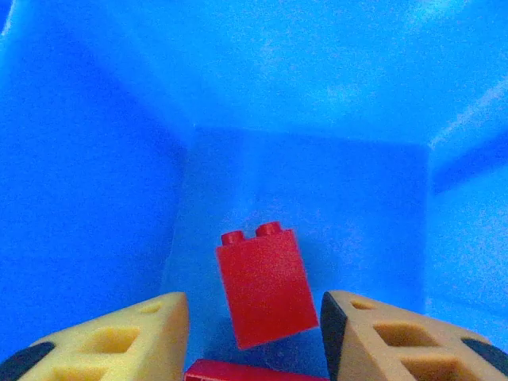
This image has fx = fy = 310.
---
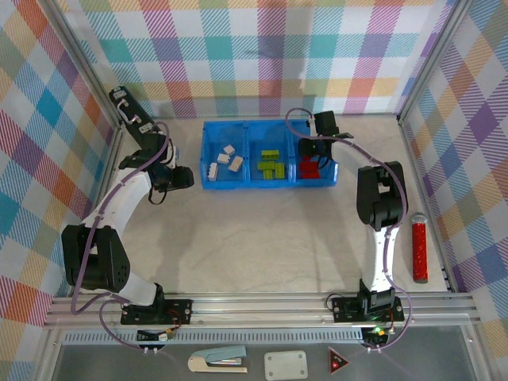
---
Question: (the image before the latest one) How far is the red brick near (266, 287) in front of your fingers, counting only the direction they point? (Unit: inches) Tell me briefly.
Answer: Estimated 1.0 inches.

